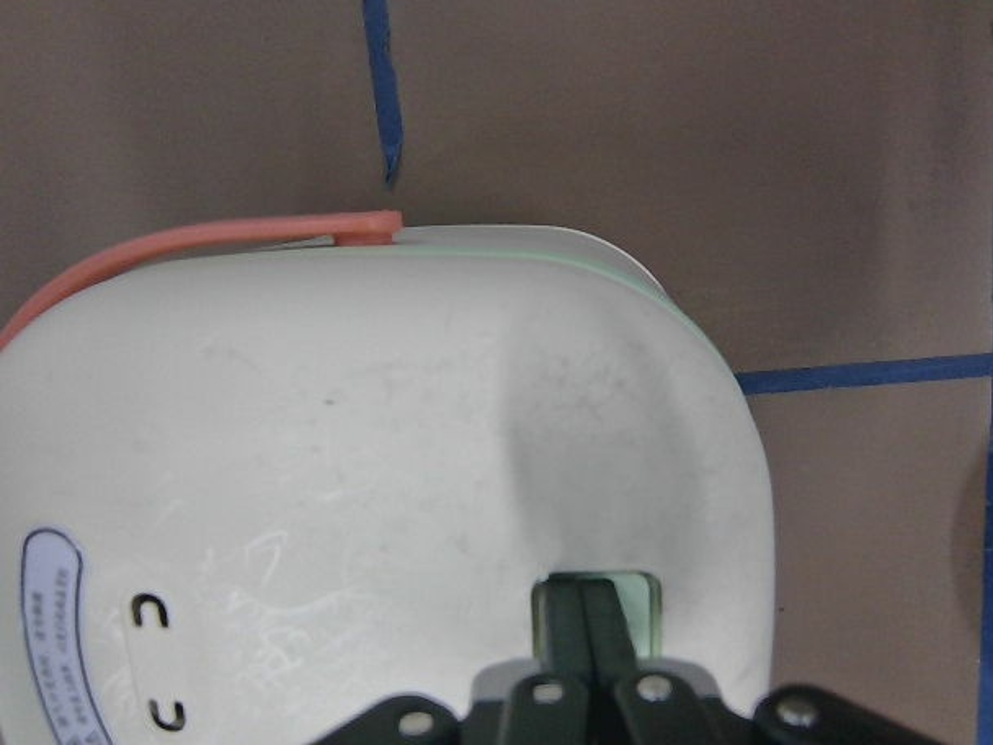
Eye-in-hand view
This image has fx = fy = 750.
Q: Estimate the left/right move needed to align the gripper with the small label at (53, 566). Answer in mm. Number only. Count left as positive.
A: +112
